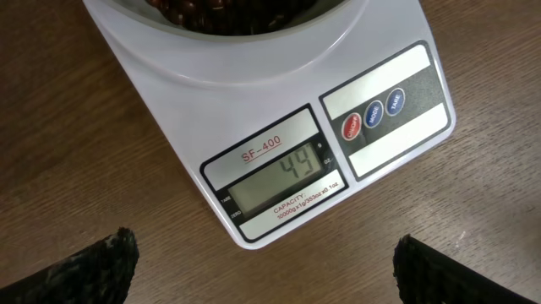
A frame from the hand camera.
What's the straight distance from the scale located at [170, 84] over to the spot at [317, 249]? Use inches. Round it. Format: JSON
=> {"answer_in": 5}
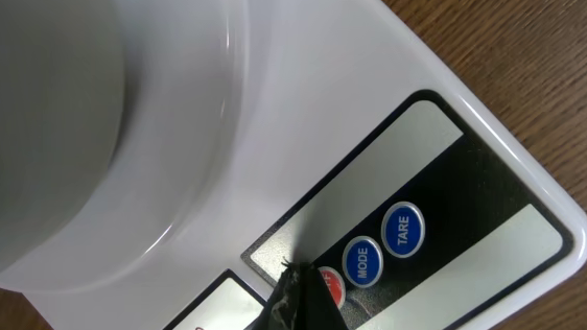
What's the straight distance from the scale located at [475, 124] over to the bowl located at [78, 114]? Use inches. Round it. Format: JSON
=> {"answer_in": 4}
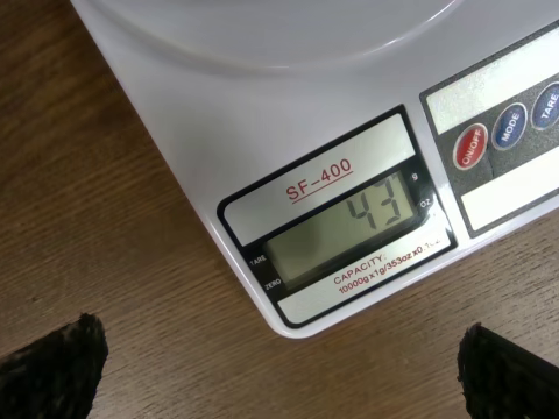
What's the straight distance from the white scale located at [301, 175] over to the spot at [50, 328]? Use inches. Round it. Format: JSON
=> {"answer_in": 5}
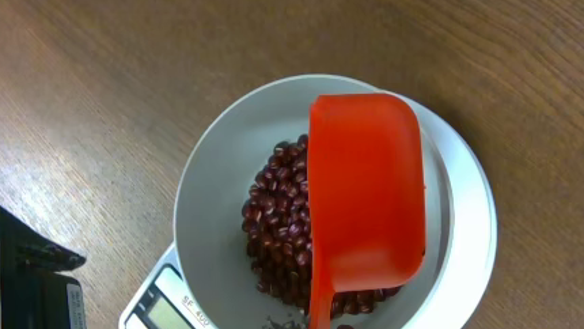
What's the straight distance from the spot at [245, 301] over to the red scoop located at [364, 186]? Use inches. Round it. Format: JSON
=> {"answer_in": 5}
